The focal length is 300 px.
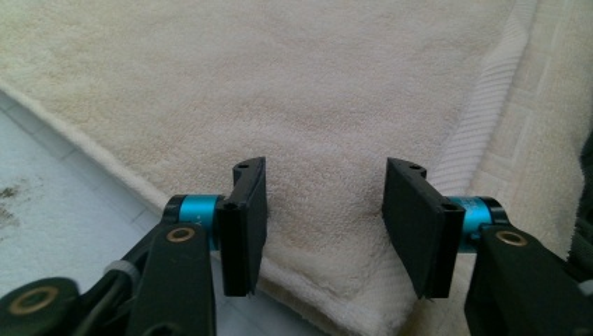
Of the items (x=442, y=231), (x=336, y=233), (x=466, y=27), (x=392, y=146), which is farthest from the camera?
(x=466, y=27)

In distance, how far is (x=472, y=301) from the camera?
70 mm

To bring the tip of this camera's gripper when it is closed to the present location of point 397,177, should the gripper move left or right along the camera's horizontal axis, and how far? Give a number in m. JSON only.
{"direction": "right", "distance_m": 0.020}

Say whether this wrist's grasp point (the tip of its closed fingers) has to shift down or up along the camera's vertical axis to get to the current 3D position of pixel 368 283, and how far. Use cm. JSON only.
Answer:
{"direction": "down", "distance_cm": 2.5}

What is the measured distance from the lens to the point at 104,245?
10.8 centimetres

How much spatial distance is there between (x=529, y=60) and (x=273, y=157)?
6.24 inches

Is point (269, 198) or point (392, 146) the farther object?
point (392, 146)

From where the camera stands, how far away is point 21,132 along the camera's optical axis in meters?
0.136

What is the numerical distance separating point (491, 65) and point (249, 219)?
0.548ft

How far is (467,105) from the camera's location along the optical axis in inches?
5.75

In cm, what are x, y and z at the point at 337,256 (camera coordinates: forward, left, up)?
(9.1, -1.2, -2.7)

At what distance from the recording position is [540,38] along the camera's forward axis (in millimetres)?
180

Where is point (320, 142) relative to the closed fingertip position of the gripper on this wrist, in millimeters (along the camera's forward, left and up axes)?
(20, -1, 19)

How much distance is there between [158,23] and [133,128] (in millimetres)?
77

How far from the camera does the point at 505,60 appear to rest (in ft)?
0.548

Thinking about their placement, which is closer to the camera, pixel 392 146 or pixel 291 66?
pixel 392 146

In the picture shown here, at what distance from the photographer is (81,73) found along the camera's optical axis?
0.154m

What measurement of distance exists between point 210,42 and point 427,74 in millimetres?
120

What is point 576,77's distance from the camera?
6.28 inches

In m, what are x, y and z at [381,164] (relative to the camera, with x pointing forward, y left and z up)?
(0.114, -0.032, 0.001)

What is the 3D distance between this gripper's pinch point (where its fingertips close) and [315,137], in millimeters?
31

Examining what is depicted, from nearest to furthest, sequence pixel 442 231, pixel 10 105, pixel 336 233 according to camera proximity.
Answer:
1. pixel 442 231
2. pixel 336 233
3. pixel 10 105

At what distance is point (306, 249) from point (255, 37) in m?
0.131

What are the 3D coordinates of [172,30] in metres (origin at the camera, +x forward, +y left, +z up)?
(0.174, 0.071, 0.079)

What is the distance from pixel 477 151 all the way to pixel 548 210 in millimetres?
30

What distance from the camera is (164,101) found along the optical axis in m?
0.145
